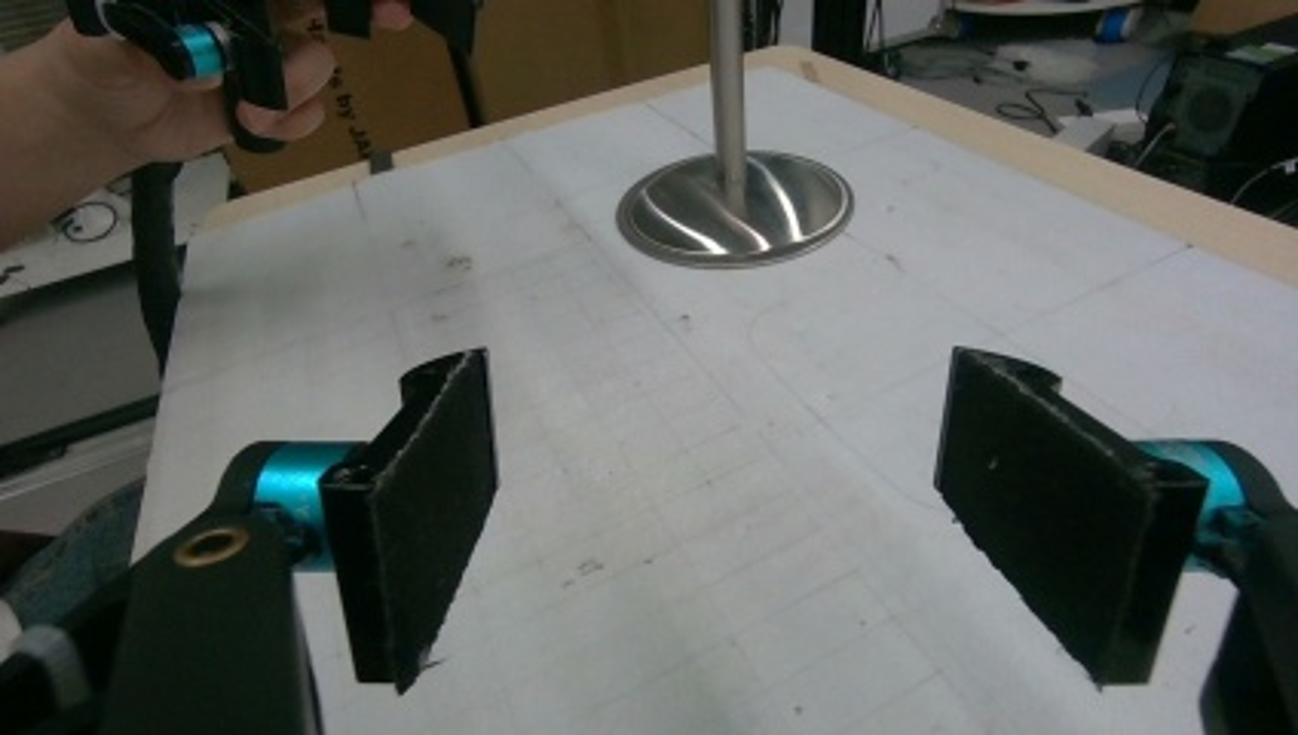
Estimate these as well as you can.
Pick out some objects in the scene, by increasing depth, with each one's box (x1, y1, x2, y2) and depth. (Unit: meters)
1. round metal stand: [618, 0, 854, 266]; 0.407 m
2. cardboard box: [227, 21, 468, 193]; 1.730 m
3. cardboard box: [468, 0, 710, 122]; 1.860 m

